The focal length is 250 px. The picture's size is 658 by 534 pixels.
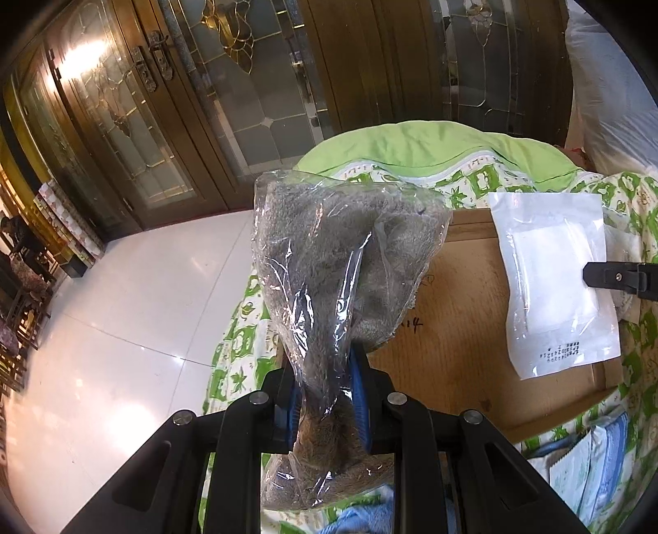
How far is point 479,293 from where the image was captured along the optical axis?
0.674 feet

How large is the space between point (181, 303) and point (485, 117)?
144.9 cm

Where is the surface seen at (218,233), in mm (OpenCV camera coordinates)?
(-548, -253, 1195)

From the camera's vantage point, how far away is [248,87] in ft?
2.375

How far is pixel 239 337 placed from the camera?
252 mm

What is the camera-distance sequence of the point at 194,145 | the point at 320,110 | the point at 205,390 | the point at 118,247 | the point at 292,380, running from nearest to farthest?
the point at 292,380, the point at 205,390, the point at 320,110, the point at 194,145, the point at 118,247

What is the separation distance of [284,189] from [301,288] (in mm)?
46

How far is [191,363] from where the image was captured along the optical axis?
777 mm

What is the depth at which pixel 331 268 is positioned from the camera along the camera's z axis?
0.107 metres

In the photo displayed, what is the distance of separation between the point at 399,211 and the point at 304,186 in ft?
0.152

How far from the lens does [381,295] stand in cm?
11.4

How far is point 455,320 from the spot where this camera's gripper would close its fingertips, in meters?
0.133

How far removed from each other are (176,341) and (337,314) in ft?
3.197

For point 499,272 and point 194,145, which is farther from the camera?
point 194,145

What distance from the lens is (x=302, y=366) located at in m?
0.098

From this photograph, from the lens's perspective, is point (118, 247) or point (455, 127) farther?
point (118, 247)

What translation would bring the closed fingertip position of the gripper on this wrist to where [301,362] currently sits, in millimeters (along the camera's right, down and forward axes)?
(-9, -3, -32)

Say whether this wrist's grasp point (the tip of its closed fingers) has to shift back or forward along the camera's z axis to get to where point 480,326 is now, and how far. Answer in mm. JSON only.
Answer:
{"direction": "forward", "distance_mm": 59}

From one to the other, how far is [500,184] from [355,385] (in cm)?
31.2

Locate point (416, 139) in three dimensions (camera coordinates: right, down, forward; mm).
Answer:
(162, -255, 376)

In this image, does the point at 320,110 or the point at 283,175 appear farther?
the point at 320,110

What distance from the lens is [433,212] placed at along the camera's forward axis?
11.2 cm

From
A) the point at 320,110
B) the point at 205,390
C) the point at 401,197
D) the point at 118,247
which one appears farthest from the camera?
the point at 118,247

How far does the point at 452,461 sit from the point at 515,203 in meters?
0.181

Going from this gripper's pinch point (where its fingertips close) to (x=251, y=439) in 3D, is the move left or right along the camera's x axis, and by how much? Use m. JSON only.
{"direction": "left", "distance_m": 0.020}

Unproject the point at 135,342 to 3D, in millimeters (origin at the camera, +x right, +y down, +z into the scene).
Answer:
(-859, 269, 890)

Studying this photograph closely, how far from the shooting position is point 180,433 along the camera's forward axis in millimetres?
56
